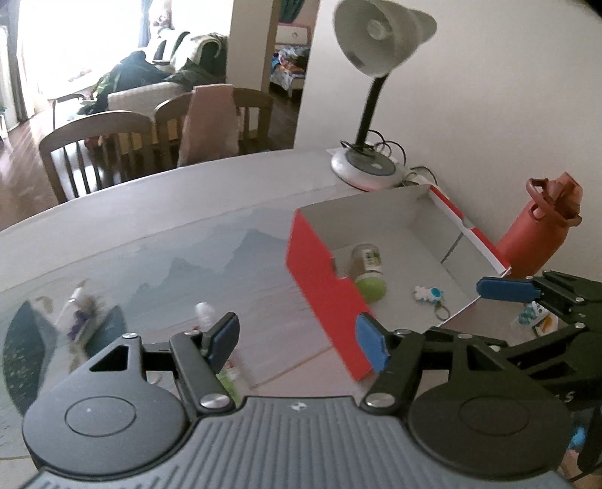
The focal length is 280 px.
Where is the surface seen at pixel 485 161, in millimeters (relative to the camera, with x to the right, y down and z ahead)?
(467, -229, 560)

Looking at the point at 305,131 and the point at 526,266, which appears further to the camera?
the point at 305,131

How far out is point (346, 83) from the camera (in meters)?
0.822

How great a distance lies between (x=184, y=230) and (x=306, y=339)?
0.868 ft

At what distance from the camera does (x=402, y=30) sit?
25.9cm

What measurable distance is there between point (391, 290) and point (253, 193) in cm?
30.8

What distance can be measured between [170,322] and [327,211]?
0.256 meters

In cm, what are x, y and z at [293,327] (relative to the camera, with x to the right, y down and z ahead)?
(-0.8, 9.5, 35.4)

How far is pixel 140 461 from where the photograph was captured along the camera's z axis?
0.116ft

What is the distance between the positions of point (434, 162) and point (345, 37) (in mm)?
472

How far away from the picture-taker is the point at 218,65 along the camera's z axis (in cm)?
152.5

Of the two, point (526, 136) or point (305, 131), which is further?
point (305, 131)

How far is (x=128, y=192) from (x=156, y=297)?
26.5cm

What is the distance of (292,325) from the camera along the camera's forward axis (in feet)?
1.168

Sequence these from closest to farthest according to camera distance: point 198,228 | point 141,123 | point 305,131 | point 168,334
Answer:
point 168,334 < point 198,228 < point 141,123 < point 305,131

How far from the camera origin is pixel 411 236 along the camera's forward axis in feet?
1.626

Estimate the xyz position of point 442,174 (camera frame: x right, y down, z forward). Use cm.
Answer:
(39.7, -21.8, 68.3)

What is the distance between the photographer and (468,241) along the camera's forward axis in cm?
42.3

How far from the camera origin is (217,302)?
360mm

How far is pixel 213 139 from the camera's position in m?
0.938

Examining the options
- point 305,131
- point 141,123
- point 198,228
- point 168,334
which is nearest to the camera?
point 168,334

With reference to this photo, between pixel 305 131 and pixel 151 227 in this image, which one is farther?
pixel 305 131

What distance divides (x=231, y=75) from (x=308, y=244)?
1.774 meters
